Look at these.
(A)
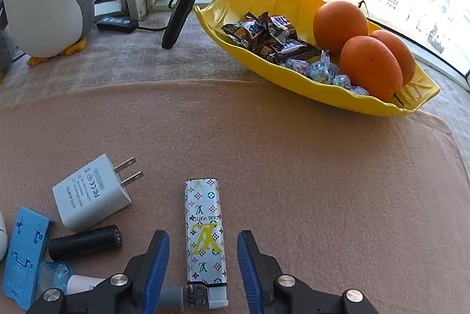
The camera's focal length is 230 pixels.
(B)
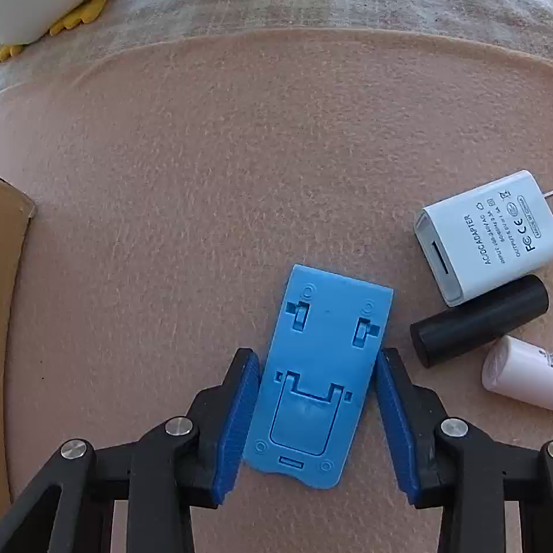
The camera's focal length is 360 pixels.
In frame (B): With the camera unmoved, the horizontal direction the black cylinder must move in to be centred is left.
